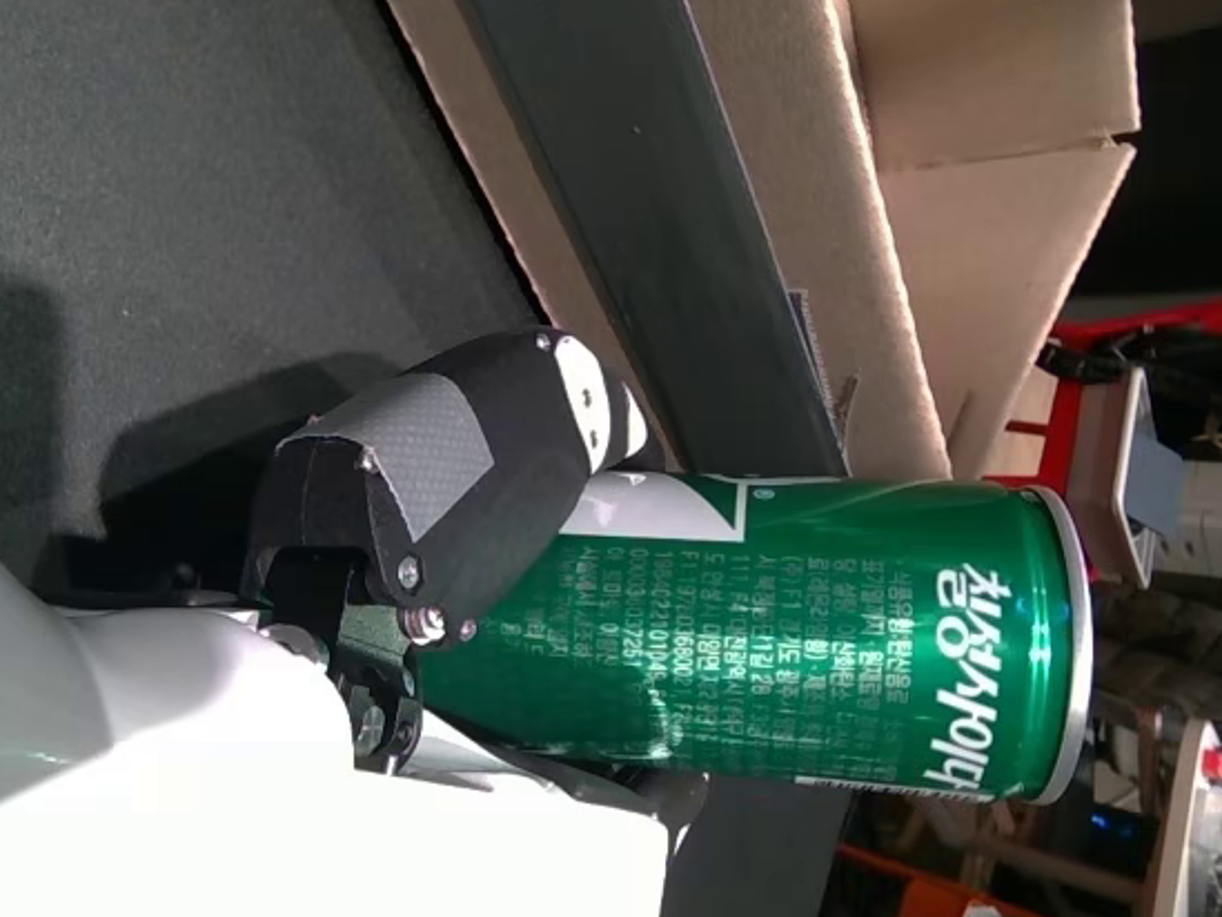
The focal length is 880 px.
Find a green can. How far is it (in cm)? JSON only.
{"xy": [866, 635], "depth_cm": 11.6}
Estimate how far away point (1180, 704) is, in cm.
212.4
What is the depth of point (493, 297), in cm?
21.6
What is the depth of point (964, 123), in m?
0.319
